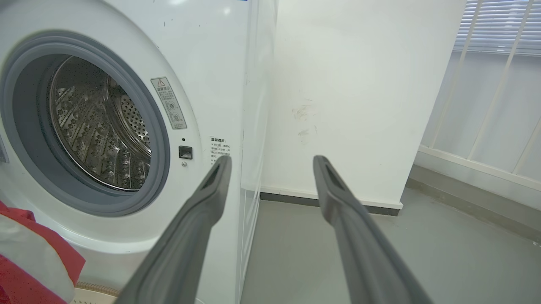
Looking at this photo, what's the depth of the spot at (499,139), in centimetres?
I'd estimate 114.8 cm.
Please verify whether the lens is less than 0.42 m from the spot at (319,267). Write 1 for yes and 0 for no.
0
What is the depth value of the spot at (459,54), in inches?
Looks like 48.0 in.
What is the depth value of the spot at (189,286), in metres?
The camera is 0.063 m from the spot at (189,286).
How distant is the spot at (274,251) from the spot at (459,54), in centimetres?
approx 155.0 cm
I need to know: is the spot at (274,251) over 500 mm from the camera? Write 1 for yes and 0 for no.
1
